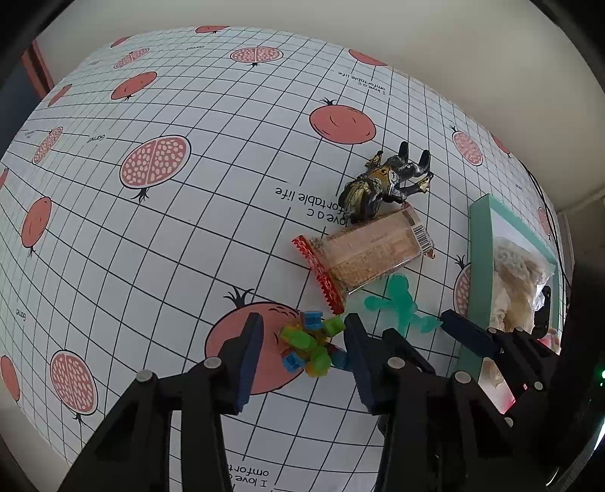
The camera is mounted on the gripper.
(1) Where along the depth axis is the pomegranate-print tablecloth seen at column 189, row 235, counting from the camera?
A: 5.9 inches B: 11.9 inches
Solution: A
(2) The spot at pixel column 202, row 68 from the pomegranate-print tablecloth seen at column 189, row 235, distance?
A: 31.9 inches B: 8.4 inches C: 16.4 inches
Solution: B
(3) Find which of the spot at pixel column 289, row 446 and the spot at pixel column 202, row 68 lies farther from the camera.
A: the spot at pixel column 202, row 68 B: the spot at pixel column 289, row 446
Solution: A
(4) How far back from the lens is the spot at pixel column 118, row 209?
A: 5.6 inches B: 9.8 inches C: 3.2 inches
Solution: A
